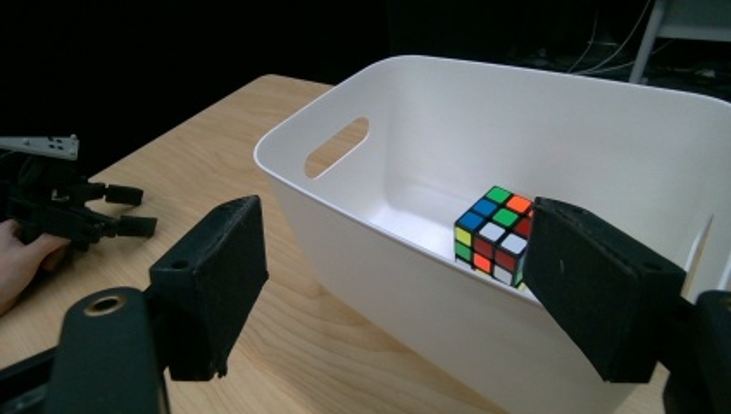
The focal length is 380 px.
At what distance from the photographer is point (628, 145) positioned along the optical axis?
25.7cm

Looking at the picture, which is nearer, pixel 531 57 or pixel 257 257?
pixel 257 257

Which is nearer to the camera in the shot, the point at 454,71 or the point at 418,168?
the point at 454,71

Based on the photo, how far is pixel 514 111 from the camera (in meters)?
0.300

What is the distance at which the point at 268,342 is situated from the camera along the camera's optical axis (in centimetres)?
31.7

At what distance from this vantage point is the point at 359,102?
1.097 feet

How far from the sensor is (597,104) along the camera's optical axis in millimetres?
257

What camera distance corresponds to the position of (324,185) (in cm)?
33.6

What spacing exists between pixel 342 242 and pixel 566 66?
82.16 inches

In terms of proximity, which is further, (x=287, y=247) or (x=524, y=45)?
(x=524, y=45)

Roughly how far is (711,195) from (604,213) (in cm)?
7.5

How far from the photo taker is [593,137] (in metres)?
0.269

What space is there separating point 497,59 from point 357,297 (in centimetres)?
205.1

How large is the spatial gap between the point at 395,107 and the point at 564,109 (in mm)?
149

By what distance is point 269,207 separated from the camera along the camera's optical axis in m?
0.450

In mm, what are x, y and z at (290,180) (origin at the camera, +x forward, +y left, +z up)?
(304, 60, 21)

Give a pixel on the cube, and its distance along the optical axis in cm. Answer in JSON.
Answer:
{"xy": [493, 235], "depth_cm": 27.9}

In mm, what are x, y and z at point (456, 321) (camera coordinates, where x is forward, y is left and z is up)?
(196, -48, -60)
